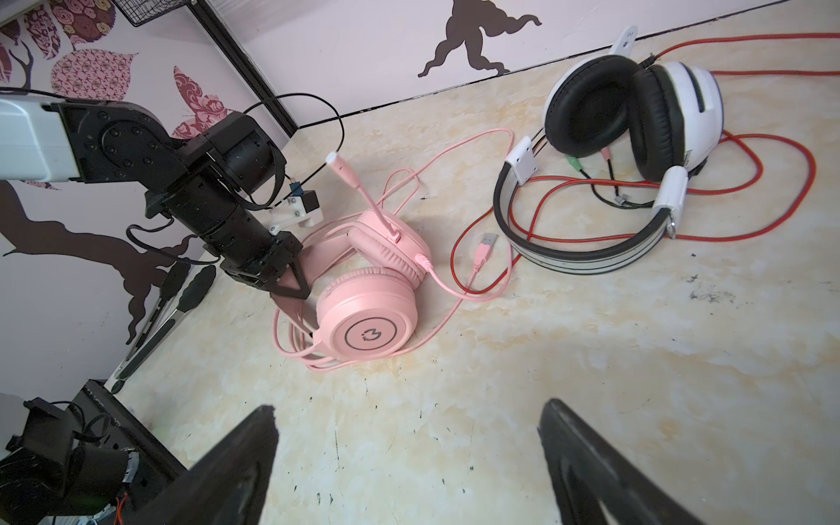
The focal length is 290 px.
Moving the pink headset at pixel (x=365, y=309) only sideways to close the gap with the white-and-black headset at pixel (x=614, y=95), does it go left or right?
right

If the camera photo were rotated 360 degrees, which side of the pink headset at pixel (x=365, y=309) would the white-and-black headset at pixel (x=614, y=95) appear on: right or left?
right

